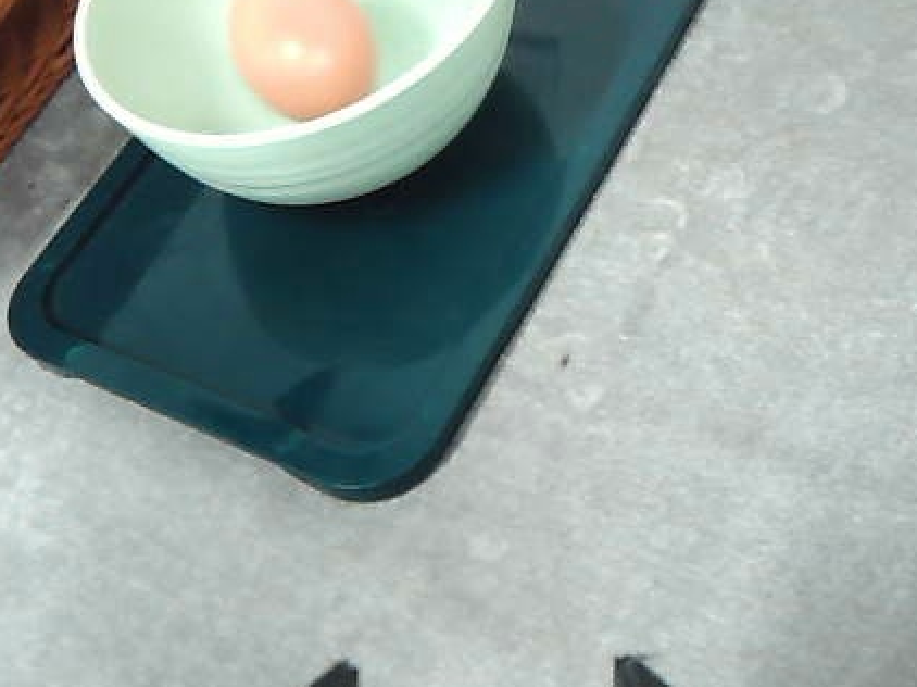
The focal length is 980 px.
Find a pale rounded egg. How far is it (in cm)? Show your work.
Location: (300, 33)
Edges: (239, 70), (362, 8)
Span in pixels = sqrt((362 - 239)^2 + (70 - 8)^2) = 138 px
True span: about 4.3 cm
Depth = focal length * true span / span in pixels = 980 * 4.3 / 138 = 30.5 cm
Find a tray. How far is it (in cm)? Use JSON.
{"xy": [329, 338], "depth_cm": 29.6}
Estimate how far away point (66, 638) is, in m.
0.275
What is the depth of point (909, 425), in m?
0.252
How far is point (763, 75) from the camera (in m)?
0.309
